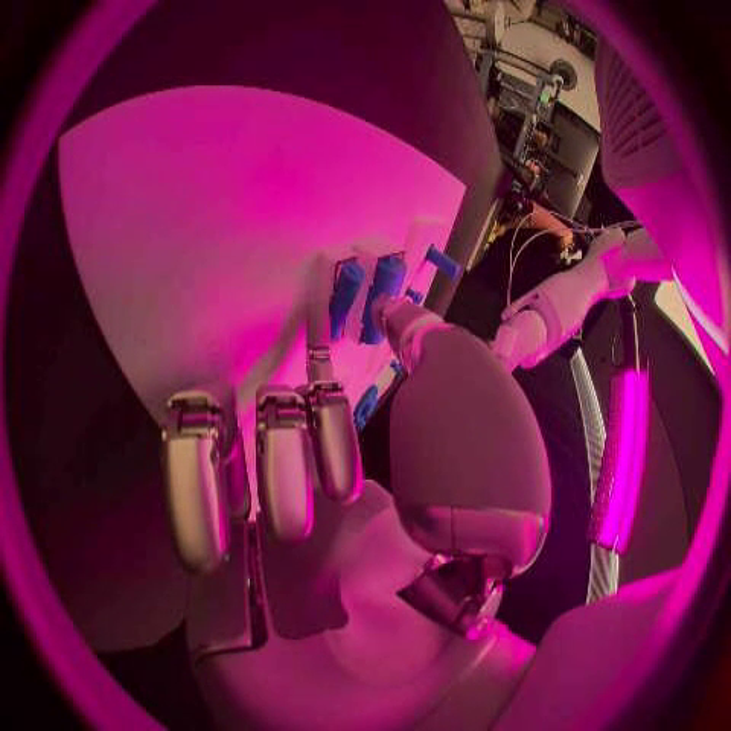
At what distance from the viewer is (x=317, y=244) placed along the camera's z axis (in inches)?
4.34

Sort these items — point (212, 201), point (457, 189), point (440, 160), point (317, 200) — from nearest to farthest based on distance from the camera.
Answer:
point (212, 201), point (317, 200), point (440, 160), point (457, 189)

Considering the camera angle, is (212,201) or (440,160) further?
(440,160)

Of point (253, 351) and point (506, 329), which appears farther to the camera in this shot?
point (506, 329)

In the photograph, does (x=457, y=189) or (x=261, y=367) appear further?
(x=457, y=189)

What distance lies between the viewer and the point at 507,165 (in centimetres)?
37.9

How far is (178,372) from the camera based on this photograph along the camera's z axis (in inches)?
2.95

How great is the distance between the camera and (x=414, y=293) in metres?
0.239

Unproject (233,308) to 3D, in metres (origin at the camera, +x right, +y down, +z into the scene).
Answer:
(-0.062, -0.022, 0.088)

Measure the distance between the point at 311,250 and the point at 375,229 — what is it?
6.1 cm

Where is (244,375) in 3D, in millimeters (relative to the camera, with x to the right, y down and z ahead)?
(-71, 5, 113)

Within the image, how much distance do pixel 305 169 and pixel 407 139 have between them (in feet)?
0.303

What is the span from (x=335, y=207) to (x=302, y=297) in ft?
0.159

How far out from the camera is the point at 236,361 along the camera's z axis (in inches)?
4.09

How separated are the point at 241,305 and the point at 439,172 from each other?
0.214 m

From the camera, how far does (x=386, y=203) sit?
0.136 meters

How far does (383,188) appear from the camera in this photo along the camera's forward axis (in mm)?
125

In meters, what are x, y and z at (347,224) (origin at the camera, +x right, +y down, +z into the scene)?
(-0.008, -0.072, 0.120)

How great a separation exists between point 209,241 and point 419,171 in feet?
0.554

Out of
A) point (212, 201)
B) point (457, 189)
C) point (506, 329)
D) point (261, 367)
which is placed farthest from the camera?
point (506, 329)

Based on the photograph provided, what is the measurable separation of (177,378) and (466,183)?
38.4 centimetres

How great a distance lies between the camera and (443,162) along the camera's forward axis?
0.166 m

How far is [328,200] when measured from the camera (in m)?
0.099
